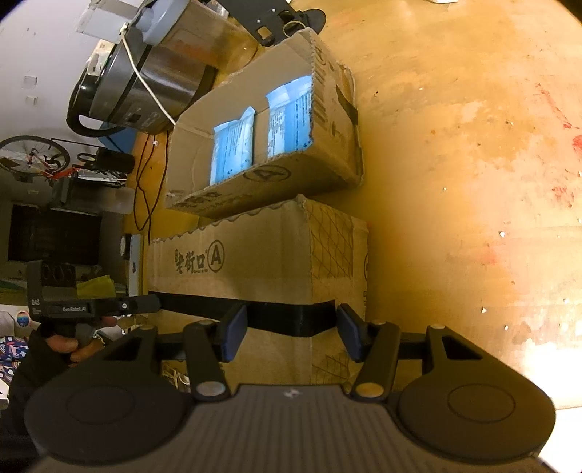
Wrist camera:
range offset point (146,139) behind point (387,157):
420 millimetres
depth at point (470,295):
156 millimetres
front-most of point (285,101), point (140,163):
Point (285,101)
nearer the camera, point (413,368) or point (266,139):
Point (413,368)
